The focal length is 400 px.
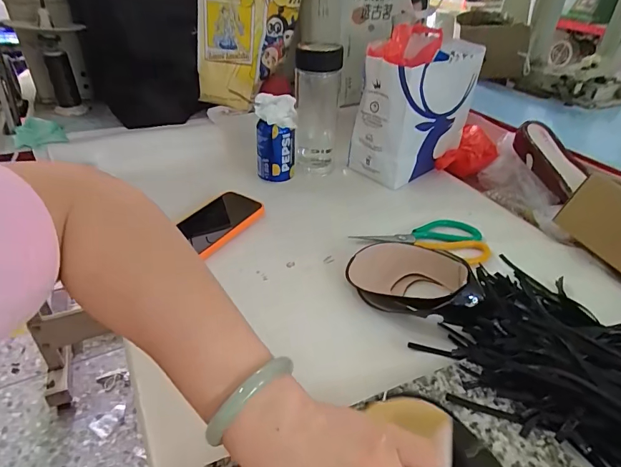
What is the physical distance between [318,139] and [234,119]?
0.179 meters

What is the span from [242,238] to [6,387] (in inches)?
42.17

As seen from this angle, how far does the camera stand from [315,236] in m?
0.588

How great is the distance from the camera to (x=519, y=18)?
1.088 m

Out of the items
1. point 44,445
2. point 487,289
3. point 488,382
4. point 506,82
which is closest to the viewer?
point 488,382

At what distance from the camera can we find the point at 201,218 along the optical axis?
0.652m

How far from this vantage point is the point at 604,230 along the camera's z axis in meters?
0.551

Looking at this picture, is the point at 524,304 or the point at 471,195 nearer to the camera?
the point at 524,304

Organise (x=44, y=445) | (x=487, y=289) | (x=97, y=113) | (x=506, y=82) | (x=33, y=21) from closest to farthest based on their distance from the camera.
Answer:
(x=487, y=289) → (x=33, y=21) → (x=97, y=113) → (x=44, y=445) → (x=506, y=82)

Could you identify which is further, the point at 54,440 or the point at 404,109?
the point at 54,440

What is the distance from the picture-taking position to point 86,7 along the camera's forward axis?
2.365 ft

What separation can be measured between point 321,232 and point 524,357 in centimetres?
30.5

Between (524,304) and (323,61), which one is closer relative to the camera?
(524,304)

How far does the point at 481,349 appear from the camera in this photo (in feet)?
1.355

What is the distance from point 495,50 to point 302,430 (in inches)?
46.12

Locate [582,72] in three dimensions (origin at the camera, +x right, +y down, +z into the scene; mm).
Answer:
(675, -398, 1001)

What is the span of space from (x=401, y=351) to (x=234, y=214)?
1.137 feet

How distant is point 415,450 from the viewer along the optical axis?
236 millimetres

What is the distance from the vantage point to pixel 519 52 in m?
1.081

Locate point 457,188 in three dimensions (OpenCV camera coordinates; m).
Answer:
(0.255, -0.079, 0.699)

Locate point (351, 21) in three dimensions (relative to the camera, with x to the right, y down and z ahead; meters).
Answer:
(0.086, -0.445, 0.846)

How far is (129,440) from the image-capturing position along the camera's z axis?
1.051 meters

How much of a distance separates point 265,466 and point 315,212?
0.438m
